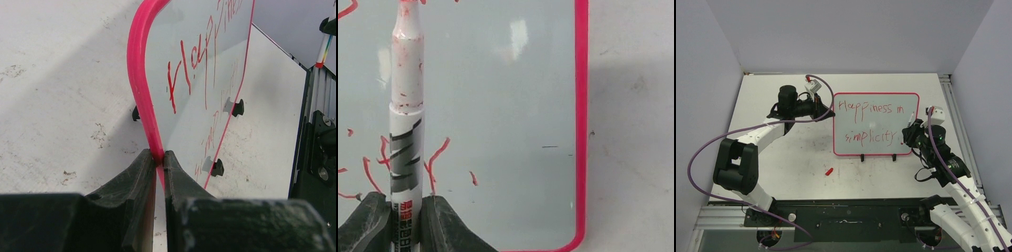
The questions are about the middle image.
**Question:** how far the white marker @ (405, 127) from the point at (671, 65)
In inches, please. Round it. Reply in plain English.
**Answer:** Approximately 12 in.

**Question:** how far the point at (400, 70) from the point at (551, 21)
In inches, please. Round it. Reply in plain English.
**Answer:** Approximately 5 in.

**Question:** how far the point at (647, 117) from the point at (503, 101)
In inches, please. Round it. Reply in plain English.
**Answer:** Approximately 7 in.

